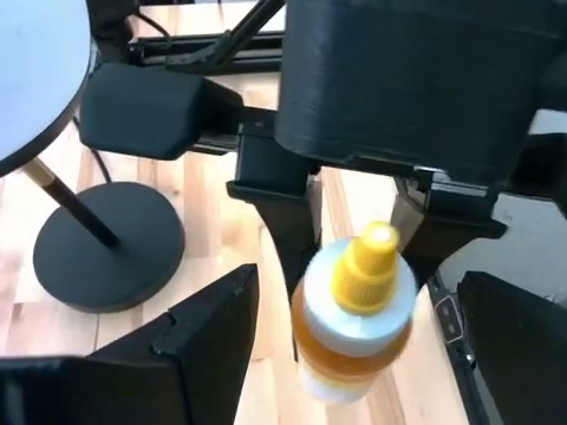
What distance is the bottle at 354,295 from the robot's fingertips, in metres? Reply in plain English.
Measured from the fingertips, the bottle at 354,295 is 0.025m away.
